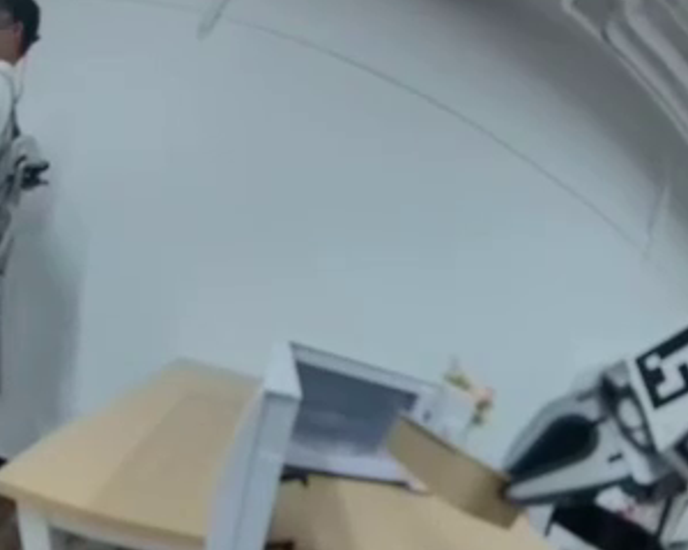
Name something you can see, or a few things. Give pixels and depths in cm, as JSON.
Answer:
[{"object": "container", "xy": [452, 470], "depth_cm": 23.1}]

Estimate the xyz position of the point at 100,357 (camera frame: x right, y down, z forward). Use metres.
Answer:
(-0.951, 0.256, 1.242)

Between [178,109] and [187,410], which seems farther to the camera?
[178,109]

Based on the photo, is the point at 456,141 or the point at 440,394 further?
the point at 456,141

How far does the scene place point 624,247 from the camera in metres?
1.747

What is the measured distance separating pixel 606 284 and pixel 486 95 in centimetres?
122.5

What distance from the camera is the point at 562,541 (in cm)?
120.2

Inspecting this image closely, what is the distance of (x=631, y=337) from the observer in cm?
170.7

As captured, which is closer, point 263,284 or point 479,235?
point 263,284

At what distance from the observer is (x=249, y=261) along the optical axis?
136.7cm

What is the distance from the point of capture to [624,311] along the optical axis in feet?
5.603

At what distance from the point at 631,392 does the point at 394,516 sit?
0.509 meters

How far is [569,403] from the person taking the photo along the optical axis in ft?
0.755

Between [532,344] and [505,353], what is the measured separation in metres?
0.180

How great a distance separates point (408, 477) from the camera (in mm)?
650

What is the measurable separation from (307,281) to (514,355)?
103.5cm

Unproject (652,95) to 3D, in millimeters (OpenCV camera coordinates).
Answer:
(1596, -1157, 1497)

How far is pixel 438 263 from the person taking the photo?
4.914ft
